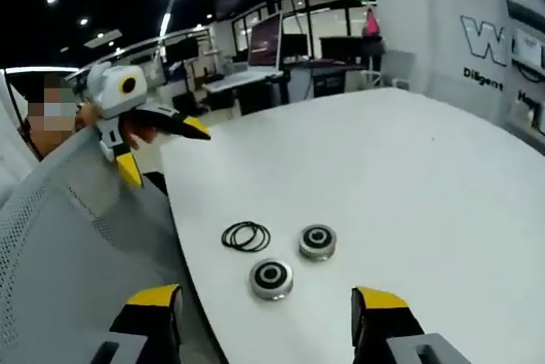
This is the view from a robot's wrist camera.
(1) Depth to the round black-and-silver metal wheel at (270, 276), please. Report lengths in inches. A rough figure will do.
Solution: About 8 in.
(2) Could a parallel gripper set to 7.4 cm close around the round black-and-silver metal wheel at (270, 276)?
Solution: Yes.
